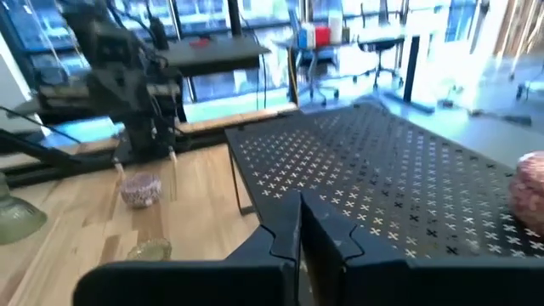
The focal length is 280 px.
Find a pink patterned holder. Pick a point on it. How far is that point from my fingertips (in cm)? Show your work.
Where the fingertips would meet: pixel (304, 200), depth: about 10.9 cm
Pink patterned holder: pixel (140, 186), depth: about 44.1 cm
Forward = object depth - fingertip depth = 44.1 - 10.9 = 33.2 cm
Right of the fingertips: about -22.9 cm
Down from the fingertips: about 3.4 cm
Total distance = sqrt(forward^2 + right^2 + down^2) = sqrt(33.2^2 + (-22.9)^2 + 3.4^2) = 40.5 cm
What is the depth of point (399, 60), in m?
3.363
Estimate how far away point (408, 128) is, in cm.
31.6
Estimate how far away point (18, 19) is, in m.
2.335
